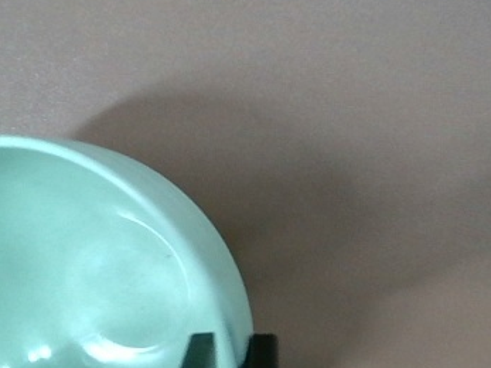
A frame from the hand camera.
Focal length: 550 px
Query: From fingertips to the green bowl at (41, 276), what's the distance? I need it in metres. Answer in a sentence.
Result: The distance separating the green bowl at (41, 276) from the fingertips is 0.087m.
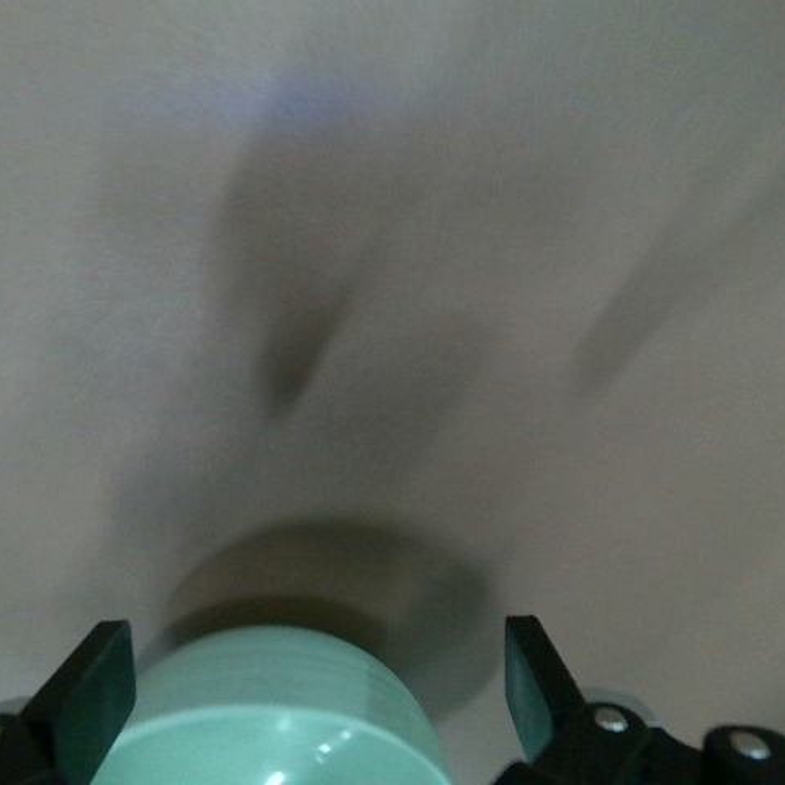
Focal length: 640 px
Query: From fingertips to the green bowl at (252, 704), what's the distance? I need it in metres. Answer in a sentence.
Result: The distance separating the green bowl at (252, 704) from the fingertips is 0.039m.
